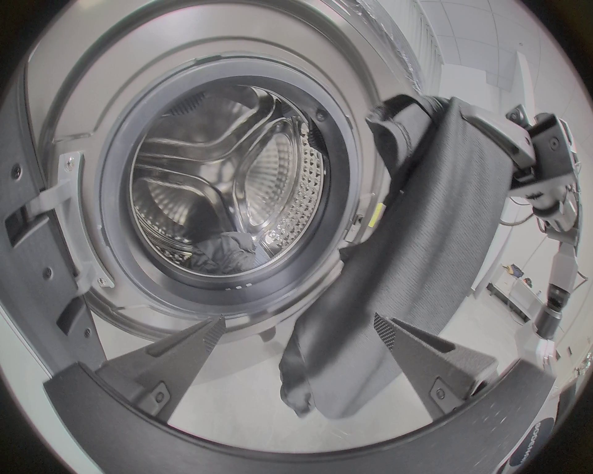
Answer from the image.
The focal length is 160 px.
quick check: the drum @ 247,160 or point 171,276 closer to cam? point 171,276
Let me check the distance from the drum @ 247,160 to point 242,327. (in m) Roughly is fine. I'd say 0.39 metres.
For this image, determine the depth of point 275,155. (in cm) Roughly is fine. Depth: 45 centimetres.
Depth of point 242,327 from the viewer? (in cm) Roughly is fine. Point 242,327 sits about 25 centimetres away.
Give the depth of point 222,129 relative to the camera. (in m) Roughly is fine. About 0.32 metres from the camera.
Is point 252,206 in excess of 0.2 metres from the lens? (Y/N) Y
